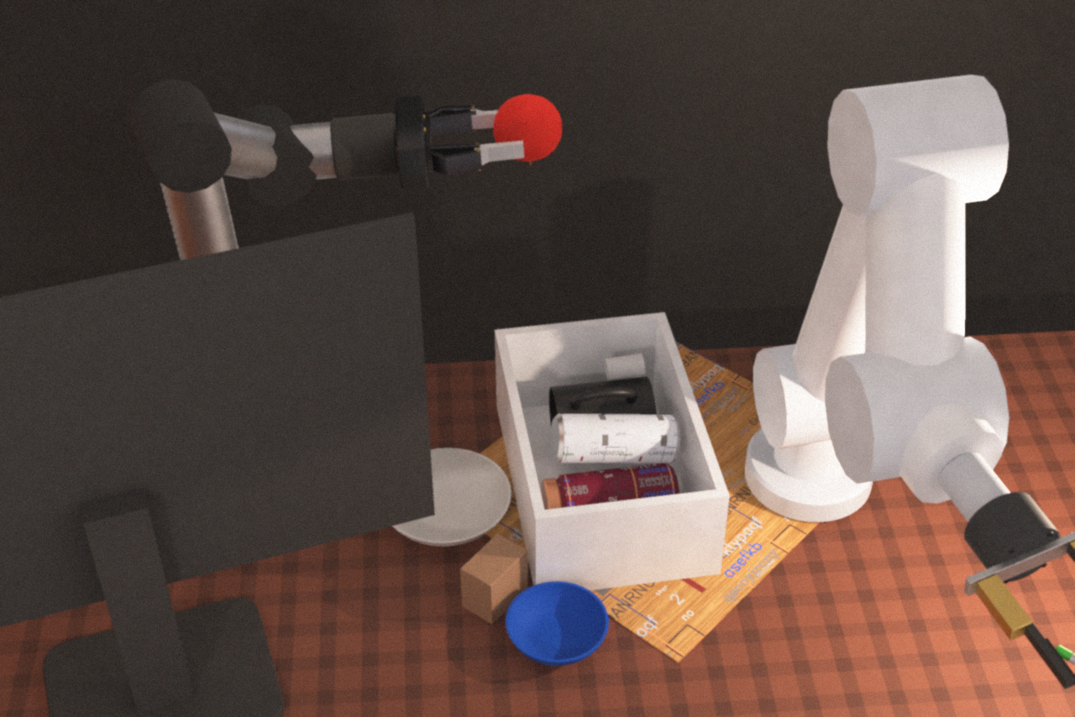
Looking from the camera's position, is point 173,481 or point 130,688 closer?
point 173,481

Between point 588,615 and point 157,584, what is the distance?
445 mm

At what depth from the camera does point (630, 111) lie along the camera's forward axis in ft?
6.829

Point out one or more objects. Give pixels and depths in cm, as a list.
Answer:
- box (494,578): 155.0 cm

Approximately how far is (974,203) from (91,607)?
1.365 m

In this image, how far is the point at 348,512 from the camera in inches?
57.14

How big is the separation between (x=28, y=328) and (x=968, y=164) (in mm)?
782

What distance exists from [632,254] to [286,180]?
71.6cm

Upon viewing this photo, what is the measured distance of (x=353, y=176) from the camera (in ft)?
5.506

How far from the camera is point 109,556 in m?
1.345

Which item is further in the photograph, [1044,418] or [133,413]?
[1044,418]

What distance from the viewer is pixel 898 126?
126.8 cm

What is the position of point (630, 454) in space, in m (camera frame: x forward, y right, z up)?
(1.642, 0.100, -0.104)

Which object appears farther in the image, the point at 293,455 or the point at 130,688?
the point at 130,688

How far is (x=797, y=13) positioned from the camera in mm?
2003

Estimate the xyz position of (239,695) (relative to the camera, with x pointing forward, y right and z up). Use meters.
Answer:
(1.503, -0.294, -0.333)

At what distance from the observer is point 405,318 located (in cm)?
132.5

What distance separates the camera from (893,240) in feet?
4.213
